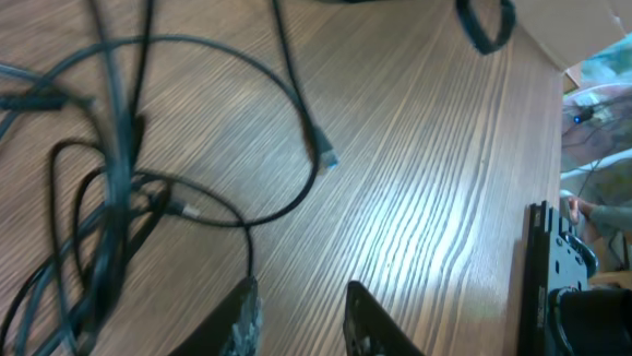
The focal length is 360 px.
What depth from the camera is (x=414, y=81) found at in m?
0.421

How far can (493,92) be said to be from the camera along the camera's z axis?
1.694 feet

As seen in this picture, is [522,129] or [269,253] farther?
[522,129]

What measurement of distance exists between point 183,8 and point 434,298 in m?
0.332

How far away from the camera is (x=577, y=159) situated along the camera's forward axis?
6.295ft

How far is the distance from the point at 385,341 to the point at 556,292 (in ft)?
1.280

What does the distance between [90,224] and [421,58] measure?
402 mm

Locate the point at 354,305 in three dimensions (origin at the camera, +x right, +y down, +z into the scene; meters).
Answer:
(0.009, 0.029, 0.081)

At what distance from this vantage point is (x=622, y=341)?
12.24 inches

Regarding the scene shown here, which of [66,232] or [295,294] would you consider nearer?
[66,232]

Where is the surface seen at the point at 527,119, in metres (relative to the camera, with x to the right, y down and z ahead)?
(0.322, -0.089, 0.541)

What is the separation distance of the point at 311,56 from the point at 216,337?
0.320 meters

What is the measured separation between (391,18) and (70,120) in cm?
37.6

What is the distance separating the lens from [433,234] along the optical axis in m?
0.349

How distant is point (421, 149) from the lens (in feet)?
1.260

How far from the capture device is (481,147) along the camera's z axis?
17.59 inches

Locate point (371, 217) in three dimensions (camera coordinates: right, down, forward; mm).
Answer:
(49, 35, 315)

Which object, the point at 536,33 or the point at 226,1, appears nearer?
the point at 226,1

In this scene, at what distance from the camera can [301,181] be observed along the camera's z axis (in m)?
0.289

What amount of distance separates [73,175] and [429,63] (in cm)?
40.7

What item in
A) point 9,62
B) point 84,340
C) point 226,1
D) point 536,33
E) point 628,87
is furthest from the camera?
point 628,87

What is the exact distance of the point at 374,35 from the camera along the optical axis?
1.352 ft

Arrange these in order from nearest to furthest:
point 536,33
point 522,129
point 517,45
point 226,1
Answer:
point 226,1, point 522,129, point 517,45, point 536,33
